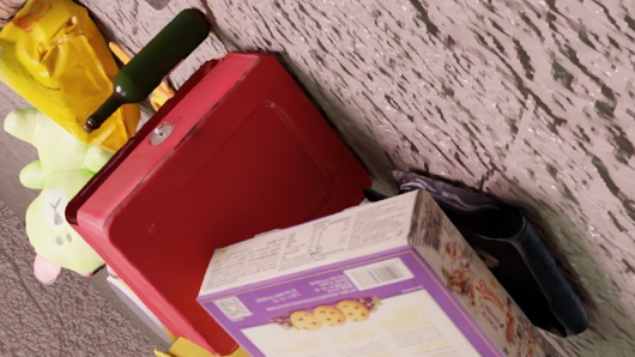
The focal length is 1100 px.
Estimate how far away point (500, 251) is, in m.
0.600
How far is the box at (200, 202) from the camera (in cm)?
68.9
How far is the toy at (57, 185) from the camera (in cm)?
116.8
